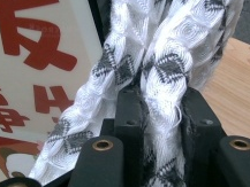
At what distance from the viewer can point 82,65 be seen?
5.01 inches

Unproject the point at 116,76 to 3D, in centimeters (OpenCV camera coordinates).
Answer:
(-0.3, -0.6, 9.3)

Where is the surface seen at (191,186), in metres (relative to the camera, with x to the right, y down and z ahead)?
(0.021, 0.030, 0.079)

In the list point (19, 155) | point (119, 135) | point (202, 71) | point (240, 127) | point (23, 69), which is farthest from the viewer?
point (240, 127)

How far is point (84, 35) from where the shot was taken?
9.6 cm

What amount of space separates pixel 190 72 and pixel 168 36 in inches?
0.60

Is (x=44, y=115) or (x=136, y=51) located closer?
(x=136, y=51)

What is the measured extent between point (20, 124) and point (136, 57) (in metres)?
0.116

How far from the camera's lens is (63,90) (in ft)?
0.461

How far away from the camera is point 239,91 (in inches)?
13.03

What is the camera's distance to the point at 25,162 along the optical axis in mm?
205

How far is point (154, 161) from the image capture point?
82 mm

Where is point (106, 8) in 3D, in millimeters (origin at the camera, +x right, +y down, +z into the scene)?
(-7, -31, 91)

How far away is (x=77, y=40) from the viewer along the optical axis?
0.110 metres

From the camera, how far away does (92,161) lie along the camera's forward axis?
6.4 cm

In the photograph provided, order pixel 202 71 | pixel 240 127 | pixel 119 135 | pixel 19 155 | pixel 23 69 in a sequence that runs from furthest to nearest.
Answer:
pixel 240 127 > pixel 19 155 > pixel 23 69 > pixel 202 71 > pixel 119 135

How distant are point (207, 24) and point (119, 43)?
0.105ft

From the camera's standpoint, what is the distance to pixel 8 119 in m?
0.174

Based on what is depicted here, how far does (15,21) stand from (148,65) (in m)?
0.071

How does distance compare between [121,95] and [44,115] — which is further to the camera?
[44,115]

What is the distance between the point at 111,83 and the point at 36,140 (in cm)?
11.0

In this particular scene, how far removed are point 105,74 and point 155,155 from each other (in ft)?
0.111
